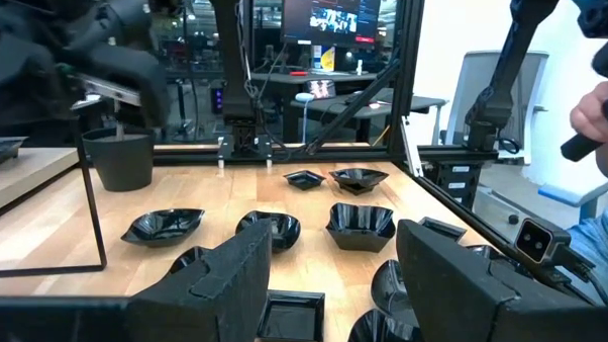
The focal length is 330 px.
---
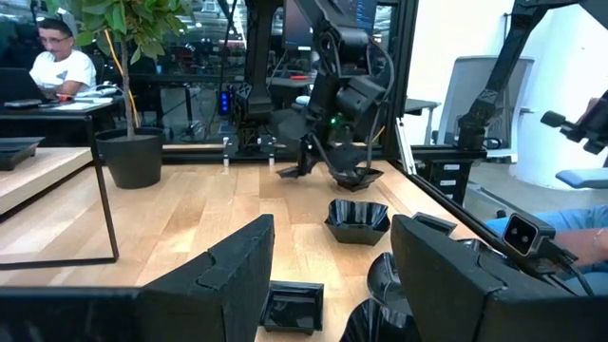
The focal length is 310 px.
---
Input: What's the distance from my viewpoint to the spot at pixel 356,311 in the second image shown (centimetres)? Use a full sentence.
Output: The spot at pixel 356,311 in the second image shown sits 25.9 centimeters from the camera.
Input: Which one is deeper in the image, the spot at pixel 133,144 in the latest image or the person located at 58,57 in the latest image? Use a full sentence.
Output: Seen from the camera, of the person located at 58,57 in the latest image and the spot at pixel 133,144 in the latest image the further one is the person located at 58,57 in the latest image.
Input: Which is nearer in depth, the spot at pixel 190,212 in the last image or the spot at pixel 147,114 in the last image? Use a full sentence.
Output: For the spot at pixel 190,212 in the last image versus the spot at pixel 147,114 in the last image, closer to the camera is the spot at pixel 190,212 in the last image.
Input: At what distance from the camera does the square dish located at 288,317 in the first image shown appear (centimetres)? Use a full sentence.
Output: The square dish located at 288,317 in the first image shown has a depth from the camera of 31.2 centimeters.
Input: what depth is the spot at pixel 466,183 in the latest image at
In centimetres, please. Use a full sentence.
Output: The spot at pixel 466,183 in the latest image has a depth from the camera of 81.8 centimeters.
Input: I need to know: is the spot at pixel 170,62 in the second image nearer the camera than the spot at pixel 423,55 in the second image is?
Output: no
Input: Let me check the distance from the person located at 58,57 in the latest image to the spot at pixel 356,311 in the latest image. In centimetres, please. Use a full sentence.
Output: The direct distance between the person located at 58,57 in the latest image and the spot at pixel 356,311 in the latest image works out to 241.8 centimeters.
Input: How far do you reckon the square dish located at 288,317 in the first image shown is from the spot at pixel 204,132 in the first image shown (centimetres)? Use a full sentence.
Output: The real-world distance between the square dish located at 288,317 in the first image shown and the spot at pixel 204,132 in the first image shown is approximately 319.7 centimeters.
